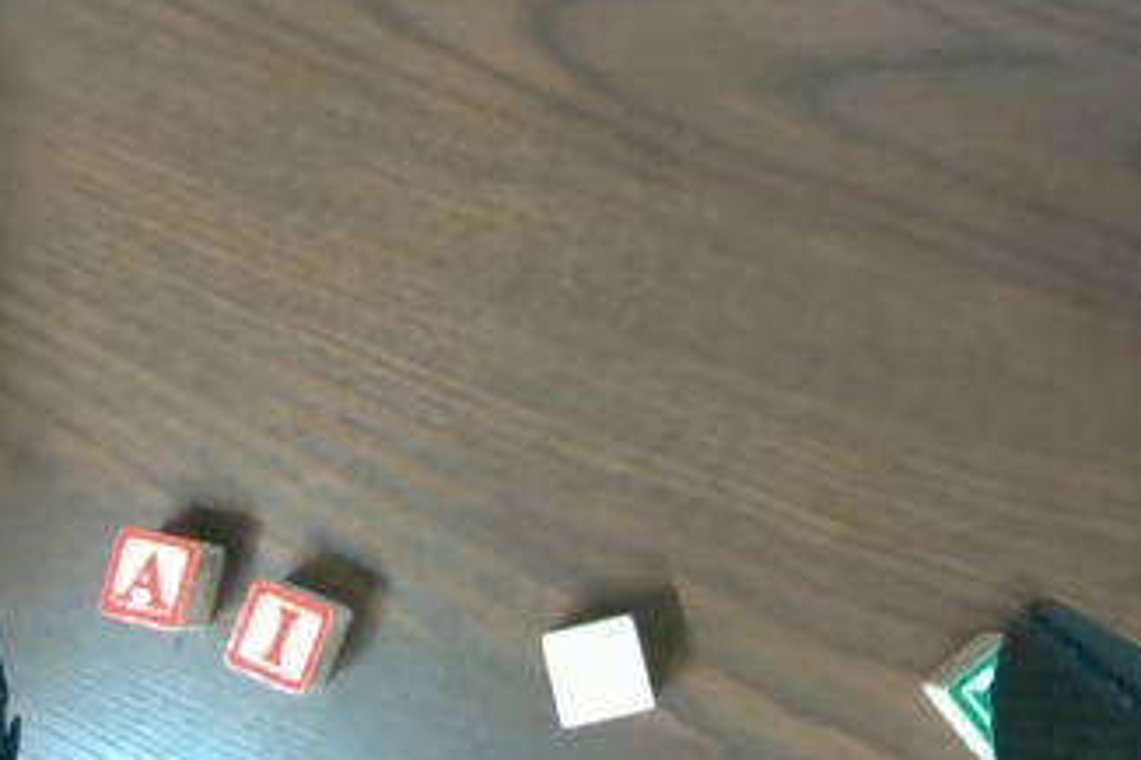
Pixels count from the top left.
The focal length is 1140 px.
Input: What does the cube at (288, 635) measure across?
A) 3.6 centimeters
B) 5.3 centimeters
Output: A) 3.6 centimeters
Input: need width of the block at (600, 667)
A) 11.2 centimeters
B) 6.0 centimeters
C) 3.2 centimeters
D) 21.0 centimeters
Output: C) 3.2 centimeters
